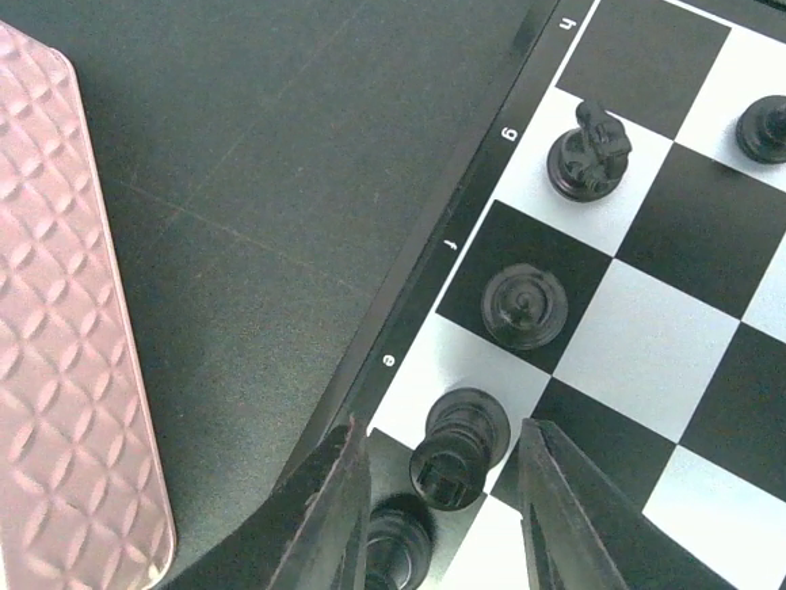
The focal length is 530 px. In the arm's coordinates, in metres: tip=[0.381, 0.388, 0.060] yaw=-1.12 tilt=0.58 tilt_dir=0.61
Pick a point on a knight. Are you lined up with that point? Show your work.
Knight: pixel (588, 156)
Going straight down, the gripper lands at: (443, 450)
Offset right in the picture ≈ 0.030 m
Offset up in the picture ≈ 0.057 m
Picture right, in the arm's axes = (cos(yaw), sin(yaw)) = (cos(-1.12), sin(-1.12)) = (0.436, -0.900)
Picture up, in the arm's axes = (-sin(yaw), cos(yaw)) = (0.900, 0.436)
Move = offset right × picture right + offset up × picture up = 0.030 × (0.436, -0.900) + 0.057 × (0.900, 0.436) = (0.064, -0.002) m
New position = tip + move = (0.381, 0.388) + (0.064, -0.002) = (0.445, 0.386) m
Distance to move = √(0.064² + (-0.002)²) = 0.064 m
Lined up (within 0.02 m)? 0.064 ≥ 0.02, so no
